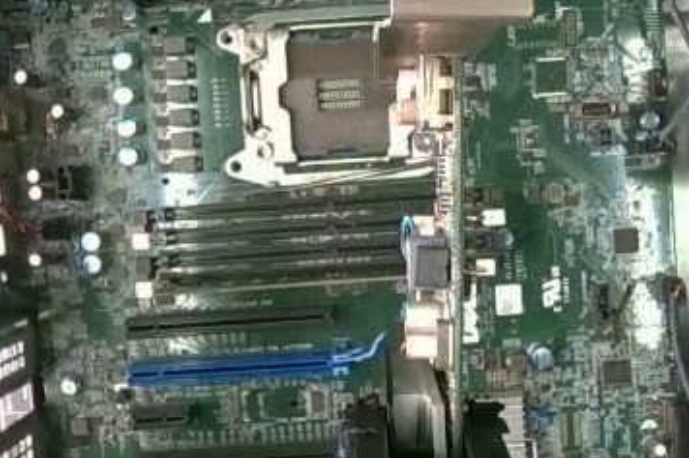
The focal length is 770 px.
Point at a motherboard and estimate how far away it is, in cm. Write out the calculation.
Pixel: (281, 200)
Edges: (21, 220), (669, 184)
Size in the image = √((669 − 21)² + (220 − 184)²) = 649 px
Physical size ≈ 28.3 cm
Depth = focal length × physical size ÷ size in the image = 770 × 28.3 ÷ 649 = 33.6 cm
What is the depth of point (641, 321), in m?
0.34
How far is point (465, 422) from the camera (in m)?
0.14
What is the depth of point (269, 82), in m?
0.33
